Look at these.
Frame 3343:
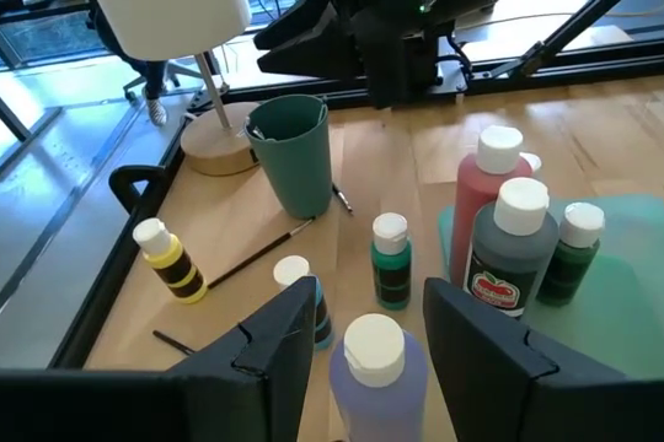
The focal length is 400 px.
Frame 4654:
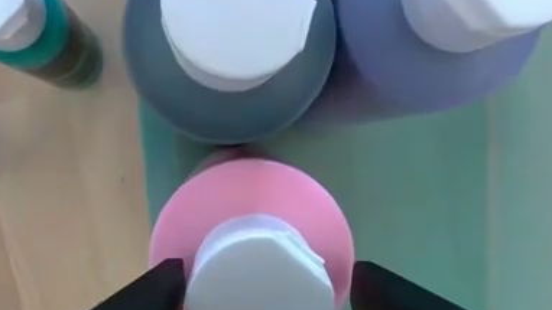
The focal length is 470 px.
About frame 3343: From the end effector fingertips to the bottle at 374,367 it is 7.3 cm.
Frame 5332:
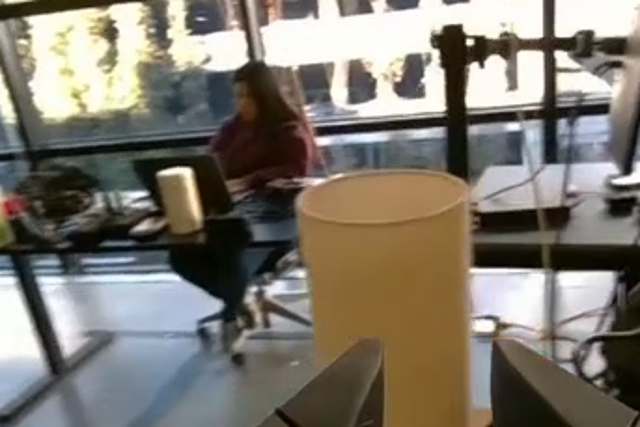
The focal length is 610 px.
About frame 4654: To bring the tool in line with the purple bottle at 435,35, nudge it right.
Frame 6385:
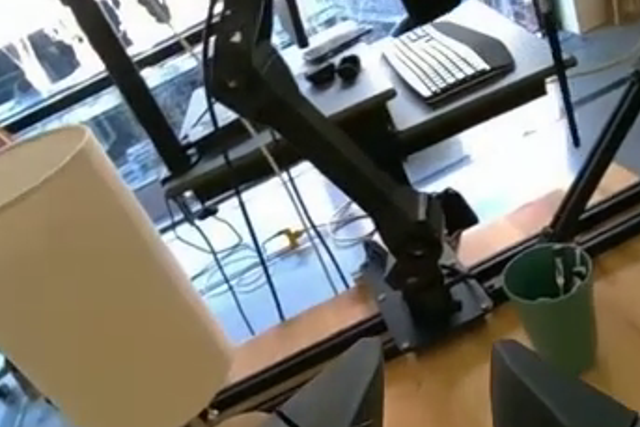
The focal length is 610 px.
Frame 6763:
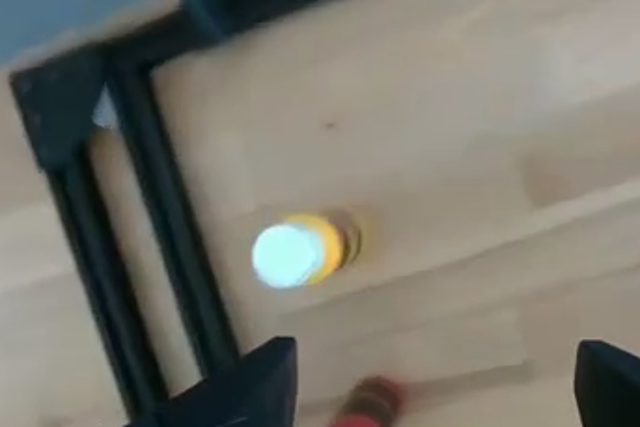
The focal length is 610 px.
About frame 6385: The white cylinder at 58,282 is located 40.4 cm from the end effector's fingertips.
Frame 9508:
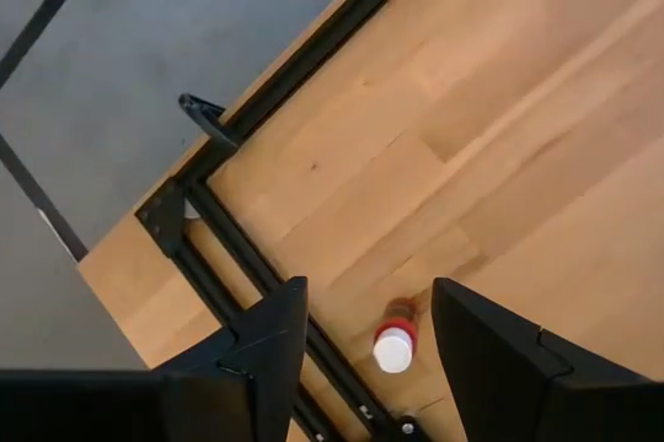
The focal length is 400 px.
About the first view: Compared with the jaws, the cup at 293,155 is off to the left.
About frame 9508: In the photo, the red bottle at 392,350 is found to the right of the gripper.
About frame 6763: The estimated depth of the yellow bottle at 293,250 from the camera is 25.5 cm.
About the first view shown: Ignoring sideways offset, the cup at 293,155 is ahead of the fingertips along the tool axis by 28.9 cm.
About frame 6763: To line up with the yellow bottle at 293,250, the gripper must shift left.
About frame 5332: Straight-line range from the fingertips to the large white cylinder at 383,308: 40.5 cm.
